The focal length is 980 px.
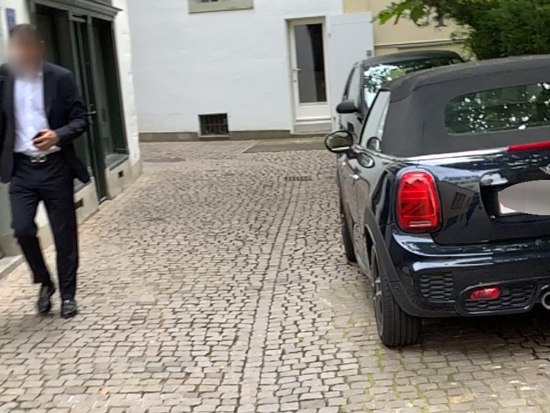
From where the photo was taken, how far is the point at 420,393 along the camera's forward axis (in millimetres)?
4257

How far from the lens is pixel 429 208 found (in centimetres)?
464

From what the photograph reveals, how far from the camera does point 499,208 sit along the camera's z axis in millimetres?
4642

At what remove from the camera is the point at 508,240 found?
4607 millimetres
